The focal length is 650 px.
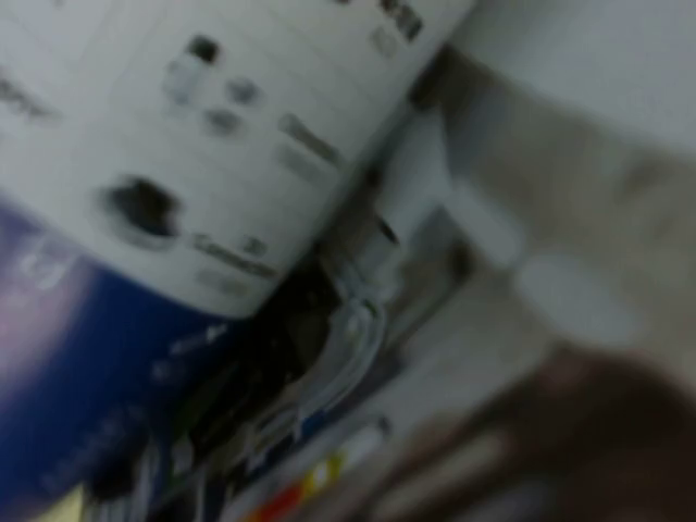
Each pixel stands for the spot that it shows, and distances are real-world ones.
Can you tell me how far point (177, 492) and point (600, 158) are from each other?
13.1 cm

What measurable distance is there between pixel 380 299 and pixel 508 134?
0.048 meters

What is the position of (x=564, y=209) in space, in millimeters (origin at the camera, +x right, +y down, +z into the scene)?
(49, -15, 145)

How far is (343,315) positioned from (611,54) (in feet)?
0.272

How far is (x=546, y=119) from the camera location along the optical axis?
14.6cm

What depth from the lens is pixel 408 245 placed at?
0.508ft

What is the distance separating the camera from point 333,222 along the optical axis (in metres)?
0.160

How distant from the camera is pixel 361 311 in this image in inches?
6.20

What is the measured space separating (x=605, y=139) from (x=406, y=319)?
0.193ft

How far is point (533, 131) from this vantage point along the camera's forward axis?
0.482 ft

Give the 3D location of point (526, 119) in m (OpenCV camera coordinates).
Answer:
(0.041, -0.036, 0.147)

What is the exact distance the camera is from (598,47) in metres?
0.142

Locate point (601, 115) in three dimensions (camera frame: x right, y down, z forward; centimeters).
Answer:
(5.6, -3.5, 14.3)

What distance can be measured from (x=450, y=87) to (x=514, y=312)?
54mm

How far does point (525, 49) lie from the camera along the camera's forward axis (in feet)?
0.481

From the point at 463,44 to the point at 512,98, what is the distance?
1.7 cm

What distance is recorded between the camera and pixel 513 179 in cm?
14.8

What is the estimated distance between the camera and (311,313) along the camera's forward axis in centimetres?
16.1
